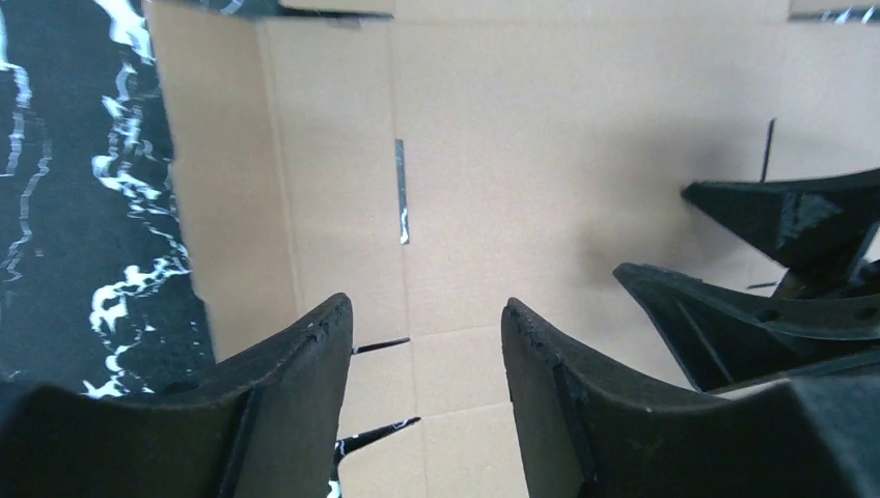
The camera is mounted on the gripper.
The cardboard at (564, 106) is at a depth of 262 mm.
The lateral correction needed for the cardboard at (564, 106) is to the right.
